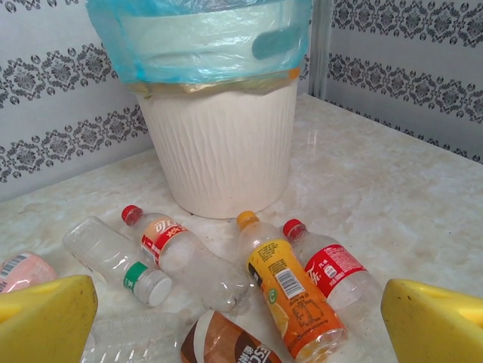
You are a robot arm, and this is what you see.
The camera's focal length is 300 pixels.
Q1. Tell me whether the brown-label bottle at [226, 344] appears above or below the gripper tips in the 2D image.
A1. below

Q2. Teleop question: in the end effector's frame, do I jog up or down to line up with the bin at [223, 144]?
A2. down

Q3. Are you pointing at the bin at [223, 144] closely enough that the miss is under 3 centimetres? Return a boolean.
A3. false

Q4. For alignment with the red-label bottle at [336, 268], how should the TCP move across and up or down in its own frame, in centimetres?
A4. right 10.8 centimetres / down 15.5 centimetres

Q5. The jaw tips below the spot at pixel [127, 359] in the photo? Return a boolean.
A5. false

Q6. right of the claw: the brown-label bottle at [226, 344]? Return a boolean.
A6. false

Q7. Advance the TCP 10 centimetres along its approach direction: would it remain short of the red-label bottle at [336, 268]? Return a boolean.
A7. true

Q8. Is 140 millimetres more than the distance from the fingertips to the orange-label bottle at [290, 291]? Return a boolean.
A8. false

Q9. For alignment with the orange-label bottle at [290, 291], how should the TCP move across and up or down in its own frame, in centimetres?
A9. right 5.4 centimetres / down 16.2 centimetres

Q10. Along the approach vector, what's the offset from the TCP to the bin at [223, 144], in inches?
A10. approximately 12.2 inches

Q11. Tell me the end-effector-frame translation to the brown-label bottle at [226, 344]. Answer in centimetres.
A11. left 1.0 centimetres / down 17.8 centimetres / forward 10.9 centimetres

